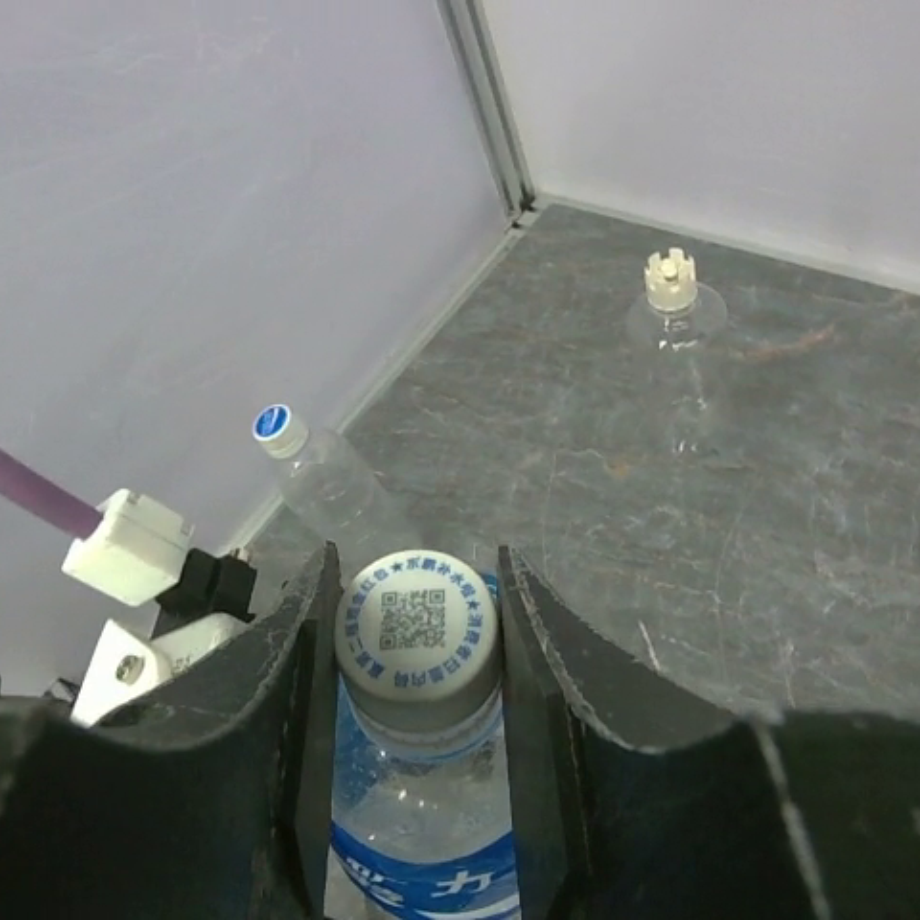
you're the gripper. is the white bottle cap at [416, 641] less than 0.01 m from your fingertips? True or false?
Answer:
False.
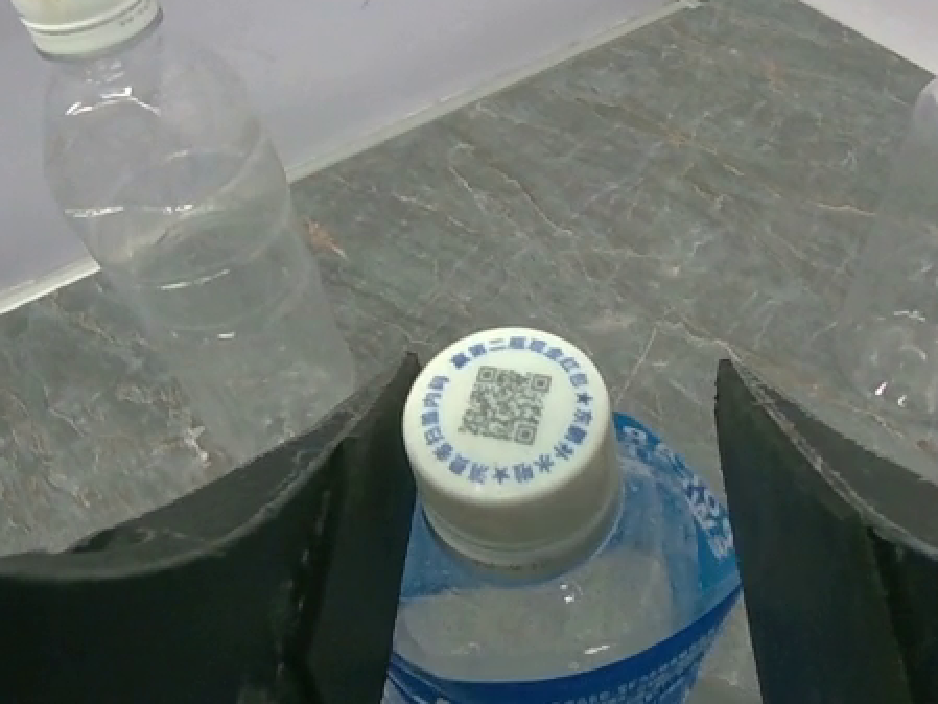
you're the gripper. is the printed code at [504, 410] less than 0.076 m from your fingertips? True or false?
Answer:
True.
